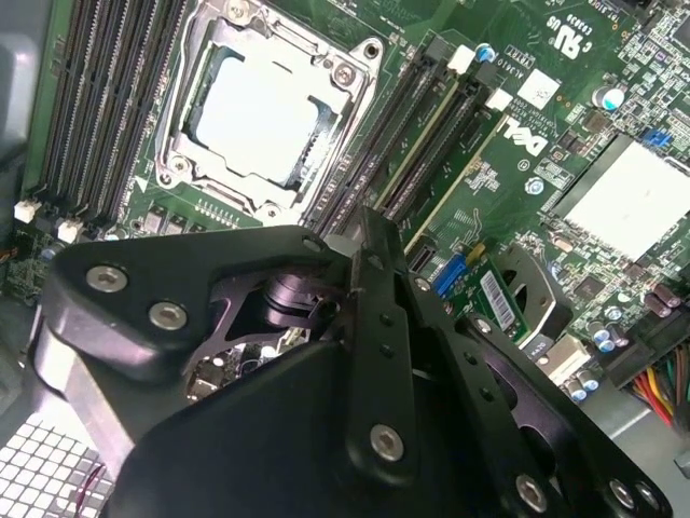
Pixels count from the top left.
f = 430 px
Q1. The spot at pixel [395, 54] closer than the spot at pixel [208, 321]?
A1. No.

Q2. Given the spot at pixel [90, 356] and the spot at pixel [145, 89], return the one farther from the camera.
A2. The spot at pixel [145, 89].

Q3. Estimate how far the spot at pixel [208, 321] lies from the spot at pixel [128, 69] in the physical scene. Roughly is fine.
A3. 148 millimetres.

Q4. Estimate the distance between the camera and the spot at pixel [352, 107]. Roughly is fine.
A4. 177 millimetres.

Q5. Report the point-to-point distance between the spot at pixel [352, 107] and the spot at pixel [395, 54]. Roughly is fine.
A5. 26 millimetres.

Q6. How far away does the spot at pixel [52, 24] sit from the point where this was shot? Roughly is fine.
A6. 170 millimetres.

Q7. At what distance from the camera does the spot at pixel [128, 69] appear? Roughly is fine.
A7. 175 millimetres.

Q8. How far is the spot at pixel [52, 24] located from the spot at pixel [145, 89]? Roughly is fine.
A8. 41 millimetres.

